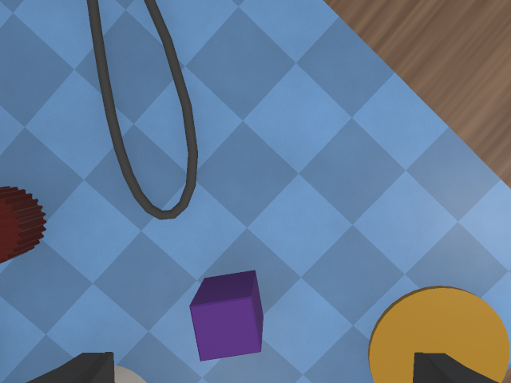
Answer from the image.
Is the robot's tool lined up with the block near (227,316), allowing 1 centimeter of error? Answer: nope
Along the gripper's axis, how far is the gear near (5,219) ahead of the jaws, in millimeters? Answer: Something like 116 millimeters.
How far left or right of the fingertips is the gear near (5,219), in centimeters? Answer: From here, 14.1 centimeters to the left.
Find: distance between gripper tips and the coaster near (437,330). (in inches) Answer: 7.0 inches away.
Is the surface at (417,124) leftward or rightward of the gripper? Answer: From what I can see, right.
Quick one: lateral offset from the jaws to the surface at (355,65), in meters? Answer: 0.052 meters to the right to line up with the surface at (355,65).
